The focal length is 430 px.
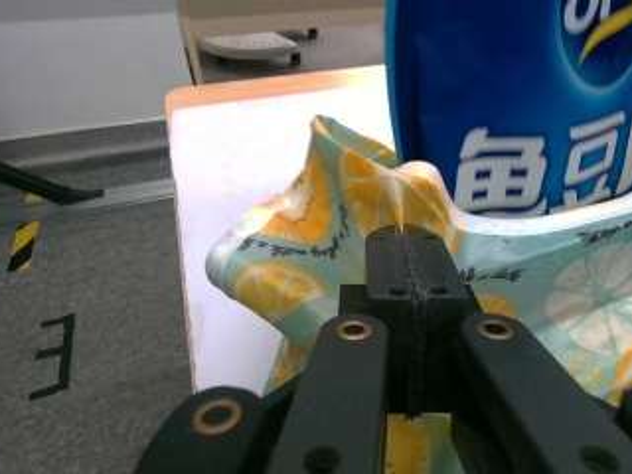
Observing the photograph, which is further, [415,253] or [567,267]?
[567,267]

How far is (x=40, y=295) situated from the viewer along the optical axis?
3.564ft

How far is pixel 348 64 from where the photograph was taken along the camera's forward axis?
1.999 metres

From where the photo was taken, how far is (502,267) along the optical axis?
0.403 ft

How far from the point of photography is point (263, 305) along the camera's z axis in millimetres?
122

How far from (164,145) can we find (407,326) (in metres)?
1.602

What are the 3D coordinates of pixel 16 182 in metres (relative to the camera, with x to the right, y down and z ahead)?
(-0.805, -0.147, 1.233)

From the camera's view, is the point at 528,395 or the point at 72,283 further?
the point at 72,283

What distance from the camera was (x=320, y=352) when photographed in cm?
6.6

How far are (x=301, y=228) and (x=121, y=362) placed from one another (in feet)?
3.123

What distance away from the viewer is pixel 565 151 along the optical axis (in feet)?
0.479

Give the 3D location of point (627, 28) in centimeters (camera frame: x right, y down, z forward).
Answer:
(10.3, -6.9, 13.2)

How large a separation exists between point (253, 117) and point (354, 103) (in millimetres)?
115

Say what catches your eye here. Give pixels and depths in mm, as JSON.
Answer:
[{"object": "bag", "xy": [629, 287], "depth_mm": 135}, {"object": "pouch", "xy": [569, 97], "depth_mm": 136}]

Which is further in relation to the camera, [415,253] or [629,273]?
[629,273]

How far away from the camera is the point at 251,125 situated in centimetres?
45.3

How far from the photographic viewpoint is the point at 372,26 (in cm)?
235.7

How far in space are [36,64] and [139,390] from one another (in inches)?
39.67
